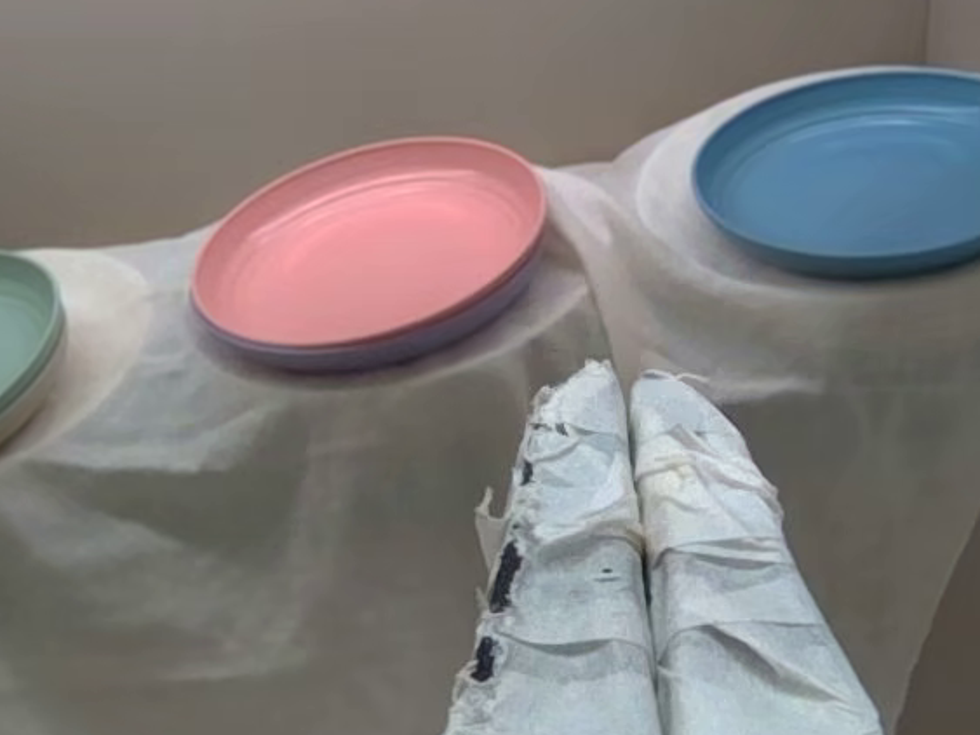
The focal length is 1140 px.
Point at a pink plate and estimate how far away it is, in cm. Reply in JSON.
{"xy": [385, 236], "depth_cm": 64.1}
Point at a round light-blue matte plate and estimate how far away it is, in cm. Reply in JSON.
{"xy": [881, 171], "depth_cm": 63.3}
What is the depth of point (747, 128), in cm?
66.9
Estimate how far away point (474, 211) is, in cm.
63.8
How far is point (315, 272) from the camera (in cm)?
62.4
